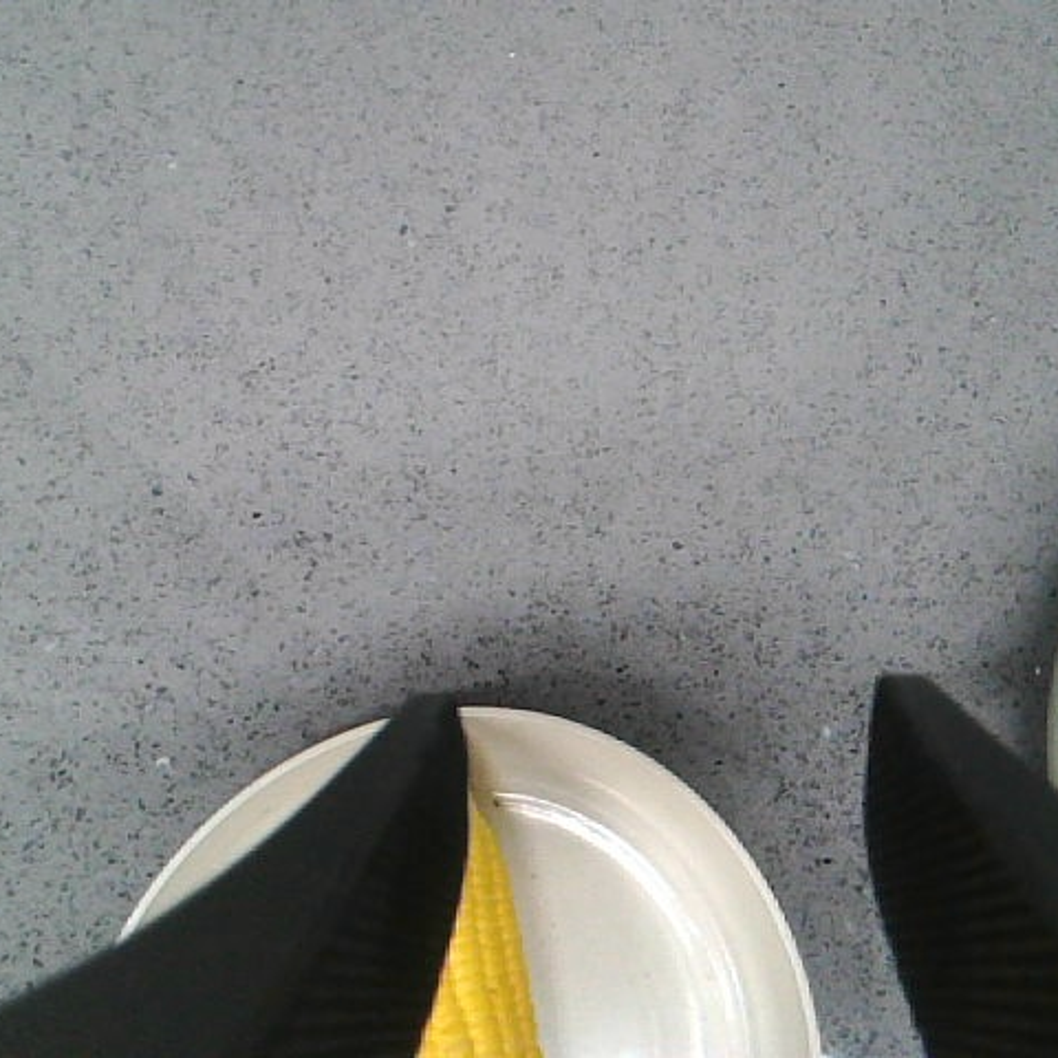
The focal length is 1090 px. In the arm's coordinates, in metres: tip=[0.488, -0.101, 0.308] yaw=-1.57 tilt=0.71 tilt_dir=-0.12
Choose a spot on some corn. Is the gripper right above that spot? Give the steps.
Corn: at (481, 1015)
Where the gripper would land: (569, 820)
Gap right in the image: about -0.022 m
Gap up in the image: about -0.047 m
Image right, in the arm's axes = (cos(yaw), sin(yaw)) = (cos(-1.57), sin(-1.57)) = (0.001, -1.000)
Image up, in the arm's axes = (-sin(yaw), cos(yaw)) = (1.000, 0.001)
Move = gap right * image right + gap up * image up = -0.022 * (0.001, -1.000) + (-0.047) * (1.000, 0.001) = (-0.047, 0.022) m
Target = tip + move = (0.488, -0.101) + (-0.047, 0.022) = (0.441, -0.079) m
Length of the move = sqrt((-0.047)^2 + 0.022^2) = 0.052 m
Lined up (within 0.02 m)? 0.052 >= 0.02, so no
